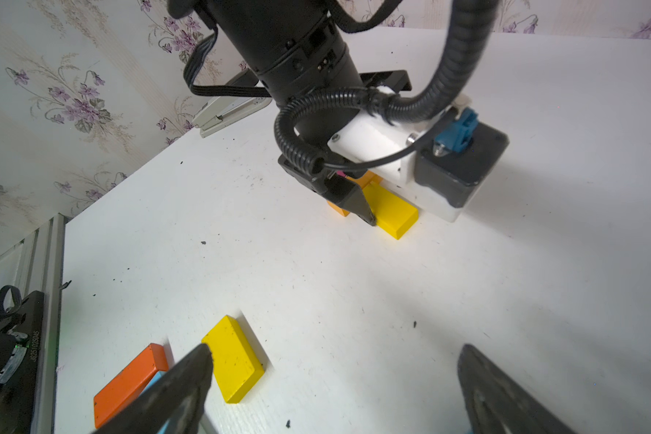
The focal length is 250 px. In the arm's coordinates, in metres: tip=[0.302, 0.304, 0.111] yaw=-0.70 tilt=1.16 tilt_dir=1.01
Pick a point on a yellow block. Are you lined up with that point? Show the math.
Yellow block: at (238, 370)
Where the gripper would land if it went straight down: (375, 389)
Gap right in the image ~ -0.105 m
Gap up in the image ~ 0.013 m
Image right, in the arm's axes = (cos(yaw), sin(yaw)) = (cos(-0.70), sin(-0.70)) = (0.765, -0.644)
Image up, in the arm's axes = (-sin(yaw), cos(yaw)) = (0.644, 0.765)
Move = gap right * image right + gap up * image up = -0.105 * (0.765, -0.644) + 0.013 * (0.644, 0.765) = (-0.072, 0.078) m
Goal = tip + move = (0.302, 0.304) + (-0.072, 0.078) = (0.230, 0.382) m
Length of the move = sqrt((-0.072)**2 + 0.078**2) = 0.106 m
Lined up (within 0.02 m)? 0.106 >= 0.02, so no
